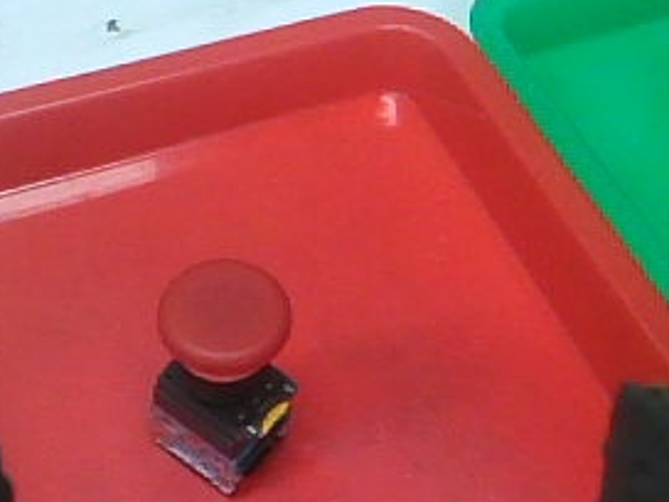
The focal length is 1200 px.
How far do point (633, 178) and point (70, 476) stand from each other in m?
0.25

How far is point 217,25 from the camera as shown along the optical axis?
1.729ft

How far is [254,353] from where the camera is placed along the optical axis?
1.095 feet

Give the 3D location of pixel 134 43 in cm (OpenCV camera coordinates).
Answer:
(-8.7, -9.0, 51.7)

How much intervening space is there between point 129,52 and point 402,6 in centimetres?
11.8

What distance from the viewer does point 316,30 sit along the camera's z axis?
48.6cm

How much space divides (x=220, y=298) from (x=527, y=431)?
5.06 inches

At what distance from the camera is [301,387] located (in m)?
0.42

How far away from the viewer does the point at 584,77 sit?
1.723 feet

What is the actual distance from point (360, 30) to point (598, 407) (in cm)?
17.8

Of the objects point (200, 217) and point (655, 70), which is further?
point (655, 70)

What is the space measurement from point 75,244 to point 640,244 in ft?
0.68

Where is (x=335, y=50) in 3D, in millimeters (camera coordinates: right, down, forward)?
(1, -82, 487)

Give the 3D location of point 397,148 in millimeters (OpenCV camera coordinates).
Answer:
(26, -42, 488)

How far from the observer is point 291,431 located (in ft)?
1.33

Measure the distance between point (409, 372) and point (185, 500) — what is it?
90 millimetres

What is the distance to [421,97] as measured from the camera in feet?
1.63

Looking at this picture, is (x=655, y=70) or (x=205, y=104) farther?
(x=655, y=70)

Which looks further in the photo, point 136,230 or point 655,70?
point 655,70

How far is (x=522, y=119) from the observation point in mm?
466

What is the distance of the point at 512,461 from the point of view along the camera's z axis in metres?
0.40
